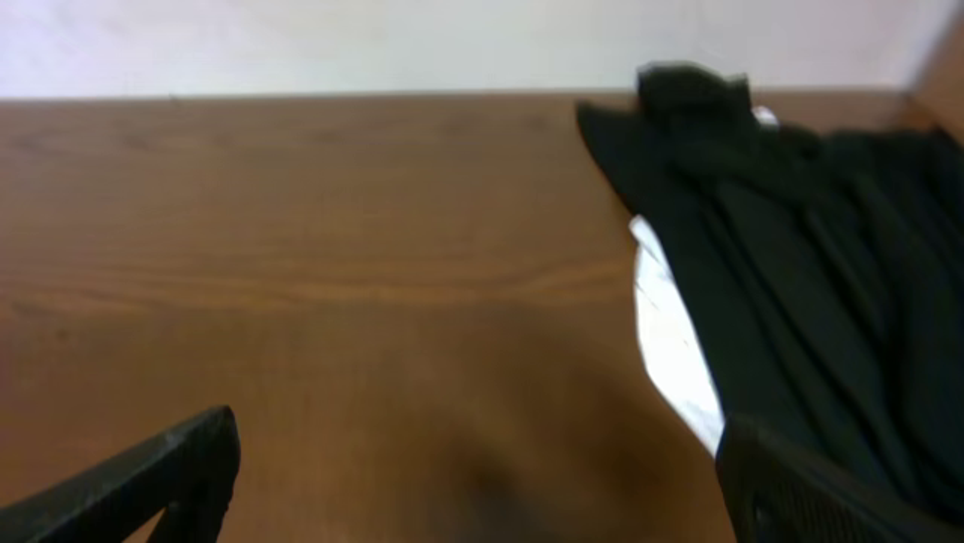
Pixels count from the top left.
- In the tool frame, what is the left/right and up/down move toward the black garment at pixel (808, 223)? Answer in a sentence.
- The sideways and vertical offset from the gripper's axis to the black garment at pixel (808, 223) is 22.3 centimeters to the right and 3.7 centimeters down.
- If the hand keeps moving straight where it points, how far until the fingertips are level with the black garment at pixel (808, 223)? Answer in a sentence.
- Ignoring sideways offset, the black garment at pixel (808, 223) is ahead of the fingertips along the gripper's axis by 24.2 centimeters.
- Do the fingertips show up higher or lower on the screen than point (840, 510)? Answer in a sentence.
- In the picture, the fingertips appear higher than point (840, 510).
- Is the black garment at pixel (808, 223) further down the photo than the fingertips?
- No.
